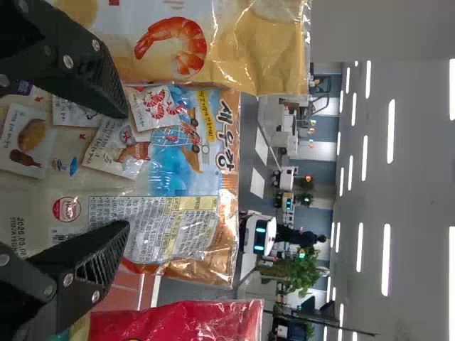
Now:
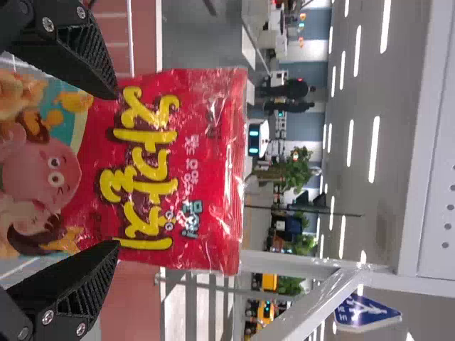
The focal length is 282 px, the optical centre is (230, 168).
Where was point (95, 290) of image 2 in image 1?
on the gripper
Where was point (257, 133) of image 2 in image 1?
[264, 230]
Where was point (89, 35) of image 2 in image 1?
on the gripper
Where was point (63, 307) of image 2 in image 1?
on the gripper
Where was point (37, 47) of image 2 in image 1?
on the gripper
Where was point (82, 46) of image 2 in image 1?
on the gripper
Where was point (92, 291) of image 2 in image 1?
on the gripper
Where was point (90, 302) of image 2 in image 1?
on the gripper
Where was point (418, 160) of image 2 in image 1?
out of view
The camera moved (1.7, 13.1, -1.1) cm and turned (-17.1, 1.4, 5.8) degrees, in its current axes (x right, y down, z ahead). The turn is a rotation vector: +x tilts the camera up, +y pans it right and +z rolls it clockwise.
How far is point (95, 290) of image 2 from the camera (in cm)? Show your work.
Match in image 1: it moves with the camera, so can't triangulate
Estimated depth: about 12.0 cm
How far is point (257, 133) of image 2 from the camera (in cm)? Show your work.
Match in image 1: (264, 230)
Lens distortion: small
Without the rotation = (264, 230) rotated by (17.1, -1.4, -5.8) degrees = (258, 142)
Parallax in y = 142 - 133 = 9 px, too small to triangulate
Estimated depth: about 416.5 cm
